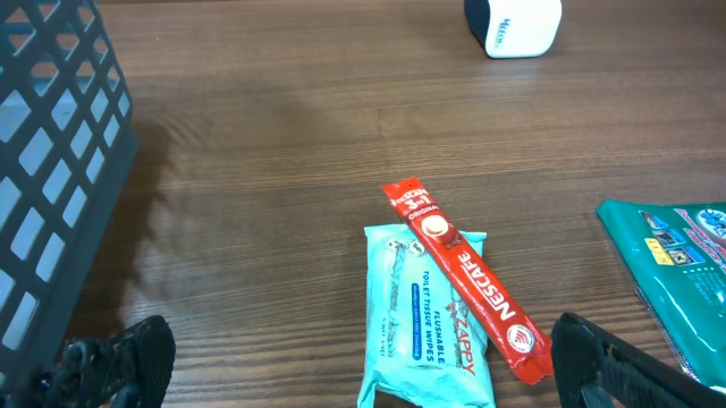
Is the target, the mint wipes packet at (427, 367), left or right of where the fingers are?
Right
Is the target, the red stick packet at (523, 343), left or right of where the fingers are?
Right
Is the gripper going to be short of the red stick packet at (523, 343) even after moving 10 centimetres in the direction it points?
No
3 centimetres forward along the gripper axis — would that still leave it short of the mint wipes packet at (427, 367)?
Yes
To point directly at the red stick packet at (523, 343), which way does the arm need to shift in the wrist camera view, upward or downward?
Down
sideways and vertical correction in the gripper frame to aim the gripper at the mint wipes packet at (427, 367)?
3.3 centimetres to the right / 8.6 centimetres down
